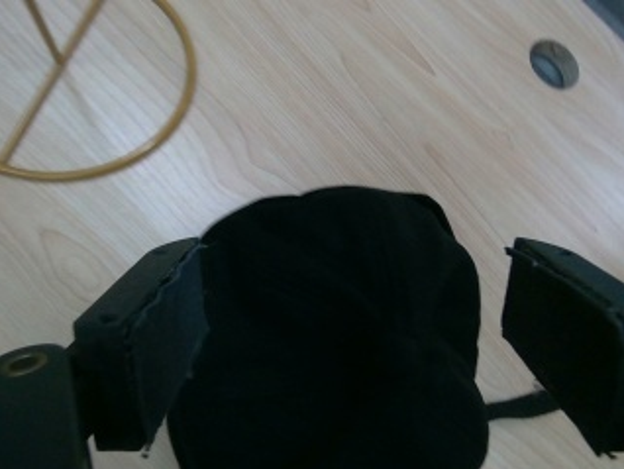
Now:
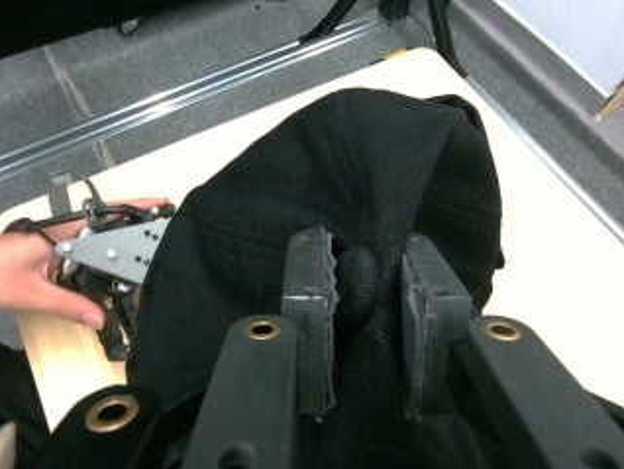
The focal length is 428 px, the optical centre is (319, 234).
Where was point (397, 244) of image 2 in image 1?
moved
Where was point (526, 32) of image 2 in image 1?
out of view
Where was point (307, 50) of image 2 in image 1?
out of view
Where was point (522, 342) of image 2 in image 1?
on the gripper
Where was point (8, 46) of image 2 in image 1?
out of view
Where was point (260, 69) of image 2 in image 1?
out of view
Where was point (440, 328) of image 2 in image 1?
on the gripper
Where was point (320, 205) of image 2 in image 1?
moved
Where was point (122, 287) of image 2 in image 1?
out of view
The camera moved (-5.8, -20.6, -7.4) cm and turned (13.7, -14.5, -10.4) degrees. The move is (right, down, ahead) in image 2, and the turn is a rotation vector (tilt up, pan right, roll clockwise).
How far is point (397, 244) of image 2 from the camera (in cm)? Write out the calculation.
In image 1: it moved, so can't triangulate
Estimated depth ≈ 9.8 cm
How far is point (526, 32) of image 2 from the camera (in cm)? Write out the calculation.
In image 1: out of view, so can't triangulate
Estimated depth ≈ 141.8 cm
